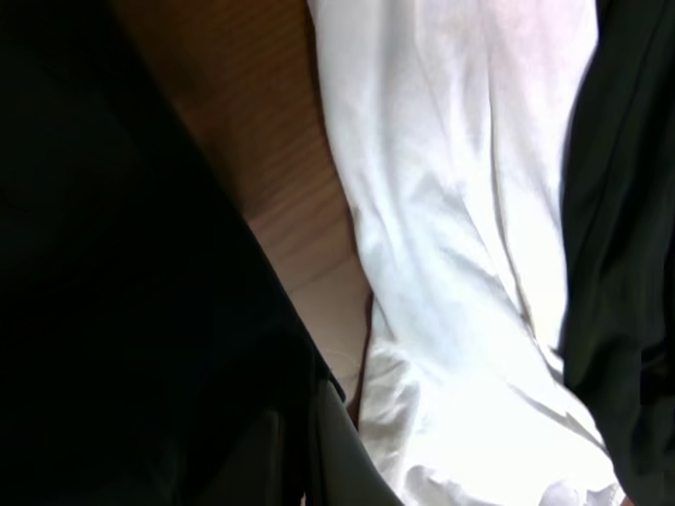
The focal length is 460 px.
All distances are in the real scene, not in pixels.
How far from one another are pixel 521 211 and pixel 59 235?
20.5 centimetres

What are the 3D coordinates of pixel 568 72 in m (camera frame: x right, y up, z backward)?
(0.101, 0.080, -0.208)

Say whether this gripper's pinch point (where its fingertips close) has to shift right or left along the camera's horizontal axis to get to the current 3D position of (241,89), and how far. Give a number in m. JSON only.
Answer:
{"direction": "left", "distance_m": 0.031}

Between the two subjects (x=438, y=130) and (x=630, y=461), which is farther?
(x=630, y=461)

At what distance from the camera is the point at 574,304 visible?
0.246 m

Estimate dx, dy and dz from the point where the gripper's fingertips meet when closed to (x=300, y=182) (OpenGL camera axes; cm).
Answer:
(-0.8, 6.6, -10.5)

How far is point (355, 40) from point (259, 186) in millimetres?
70

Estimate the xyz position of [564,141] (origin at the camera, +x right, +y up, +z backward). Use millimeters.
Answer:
(106, 53, -223)

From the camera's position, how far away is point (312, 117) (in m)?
0.194

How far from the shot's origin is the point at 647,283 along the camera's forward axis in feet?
0.814

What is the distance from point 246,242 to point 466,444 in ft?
0.507

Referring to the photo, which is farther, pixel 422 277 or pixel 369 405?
pixel 369 405

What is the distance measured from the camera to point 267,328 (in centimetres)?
21.0

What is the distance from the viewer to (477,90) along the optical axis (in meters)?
0.199

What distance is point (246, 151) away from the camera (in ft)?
0.620

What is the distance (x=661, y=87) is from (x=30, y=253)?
0.282 meters

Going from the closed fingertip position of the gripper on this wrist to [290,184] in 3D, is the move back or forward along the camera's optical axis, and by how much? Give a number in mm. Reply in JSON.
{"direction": "forward", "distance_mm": 104}

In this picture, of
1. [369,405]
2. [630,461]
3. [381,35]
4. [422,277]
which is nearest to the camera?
[381,35]

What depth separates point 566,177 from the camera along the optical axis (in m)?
0.228

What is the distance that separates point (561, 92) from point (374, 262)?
0.371 feet

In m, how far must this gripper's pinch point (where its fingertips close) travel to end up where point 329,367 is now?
0.135

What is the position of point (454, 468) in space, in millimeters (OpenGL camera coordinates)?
(61, -114, -246)

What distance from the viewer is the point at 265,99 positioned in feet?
0.609

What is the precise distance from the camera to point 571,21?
20.0 centimetres

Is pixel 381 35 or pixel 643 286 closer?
pixel 381 35

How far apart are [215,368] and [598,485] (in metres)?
0.220

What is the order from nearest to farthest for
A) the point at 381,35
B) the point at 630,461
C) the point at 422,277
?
the point at 381,35, the point at 422,277, the point at 630,461
